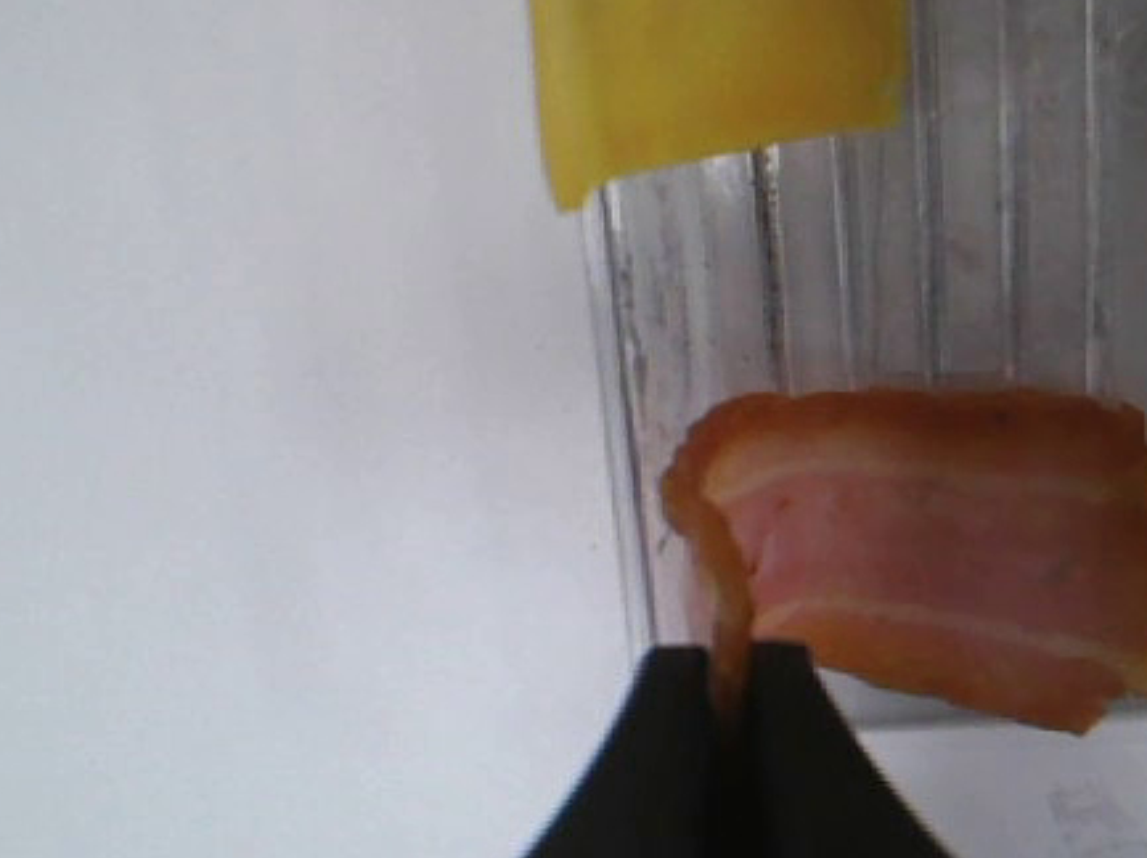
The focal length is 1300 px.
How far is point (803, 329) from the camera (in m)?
0.179
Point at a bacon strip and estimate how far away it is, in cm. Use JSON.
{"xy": [960, 546], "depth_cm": 17.8}
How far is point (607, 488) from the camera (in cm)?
18.6
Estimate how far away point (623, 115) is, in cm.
12.8
